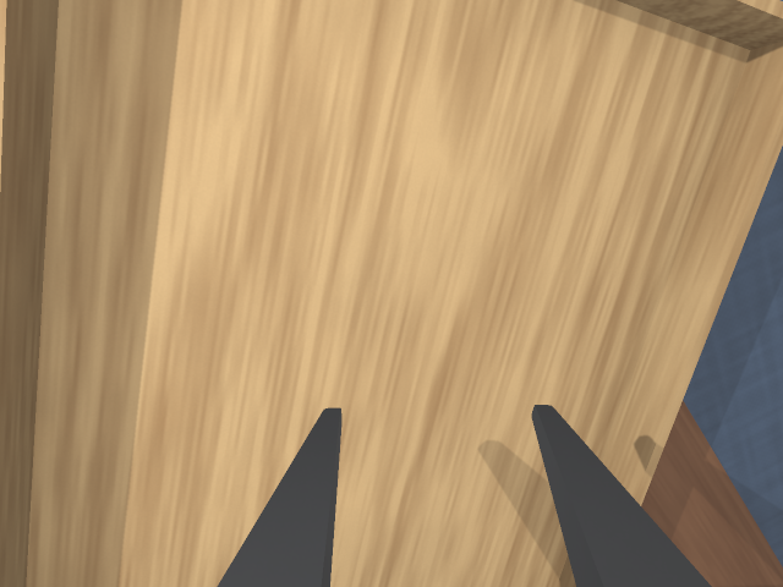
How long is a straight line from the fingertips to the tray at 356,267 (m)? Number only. 0.057
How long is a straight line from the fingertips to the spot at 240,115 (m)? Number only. 0.105
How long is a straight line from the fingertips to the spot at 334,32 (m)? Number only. 0.116
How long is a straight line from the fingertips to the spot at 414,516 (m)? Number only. 0.085
